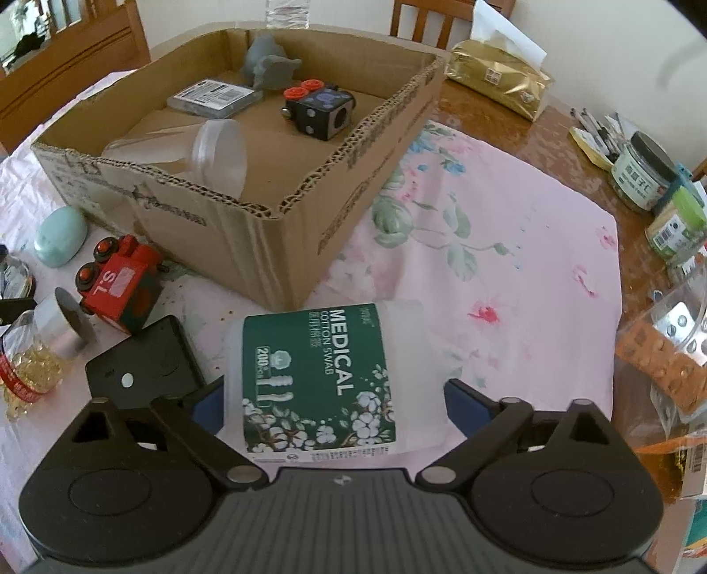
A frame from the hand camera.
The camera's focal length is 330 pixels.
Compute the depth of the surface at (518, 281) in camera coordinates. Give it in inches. 7.6 in
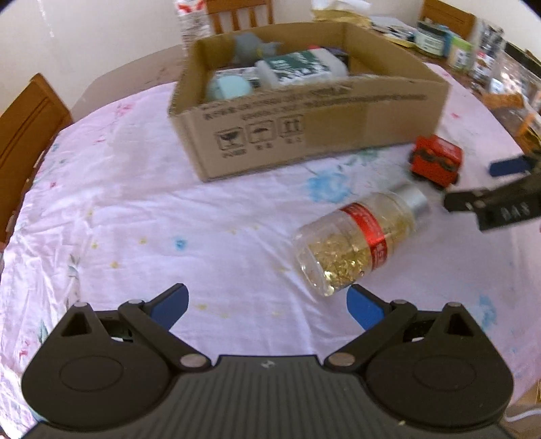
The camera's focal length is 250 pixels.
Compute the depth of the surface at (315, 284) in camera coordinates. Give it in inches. 6.2 in
